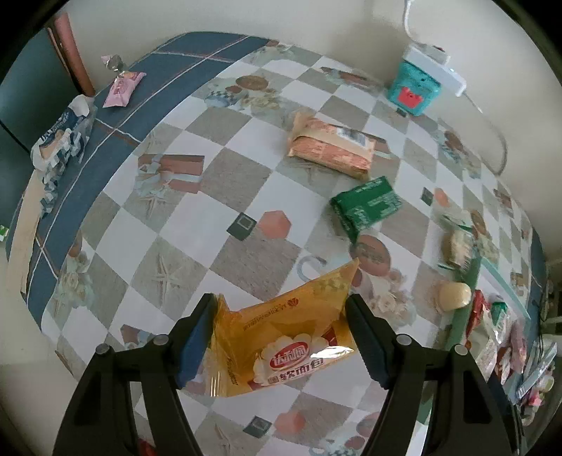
The camera sees the spot at pixel (x=442, y=140) at a depth of 29.3 cm.
The spot at pixel (x=442, y=140) and the spot at pixel (x=286, y=300) sit about 42.1 cm from each other.
Depth comparison of the spot at pixel (x=286, y=300) and the spot at pixel (x=434, y=159): the farther is the spot at pixel (x=434, y=159).
